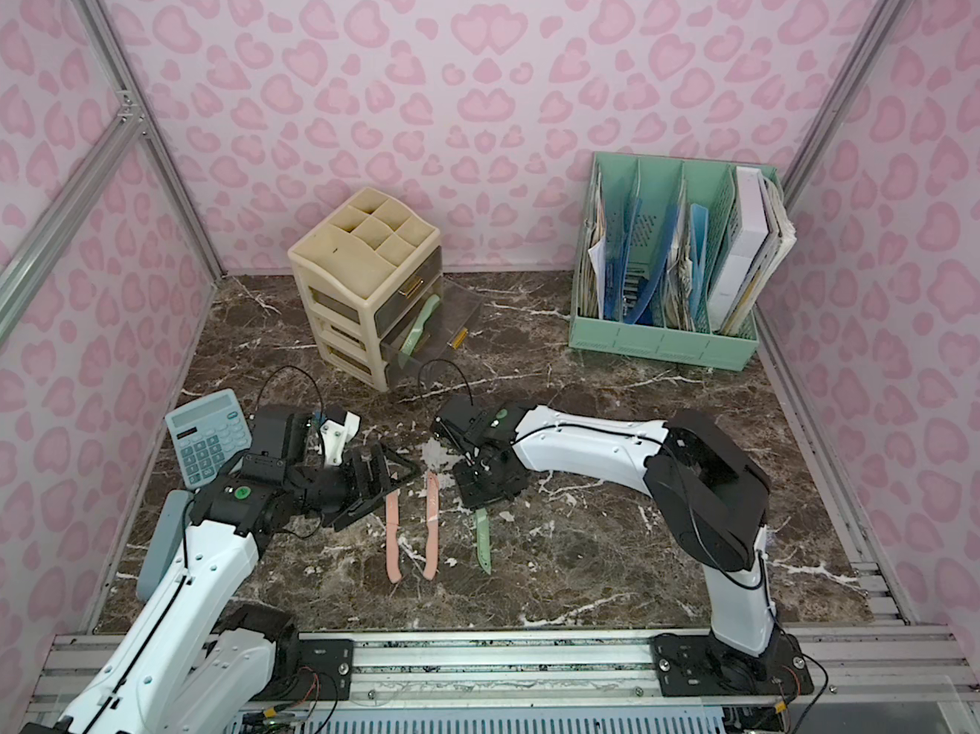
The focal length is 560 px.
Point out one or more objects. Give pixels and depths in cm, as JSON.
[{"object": "blue folders in rack", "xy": [621, 234], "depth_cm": 98.6}, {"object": "green file organizer rack", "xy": [672, 252], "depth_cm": 95.2}, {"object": "aluminium mounting rail", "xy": [593, 672], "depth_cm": 76.2}, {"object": "white book in rack", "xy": [760, 230], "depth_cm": 92.5}]
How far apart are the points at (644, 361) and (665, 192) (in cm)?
33.1
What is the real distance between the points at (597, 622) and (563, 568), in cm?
8.2
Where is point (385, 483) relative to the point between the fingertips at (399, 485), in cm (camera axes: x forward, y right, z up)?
-9.9, -0.8, 3.3
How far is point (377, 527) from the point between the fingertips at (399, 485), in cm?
15.4
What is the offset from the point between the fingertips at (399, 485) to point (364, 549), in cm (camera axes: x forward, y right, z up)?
9.0, -6.3, -12.6
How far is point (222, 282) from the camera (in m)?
1.26
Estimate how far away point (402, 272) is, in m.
0.89
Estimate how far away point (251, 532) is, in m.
0.54
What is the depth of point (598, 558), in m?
0.85
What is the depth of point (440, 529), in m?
0.87
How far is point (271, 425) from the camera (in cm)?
61.9
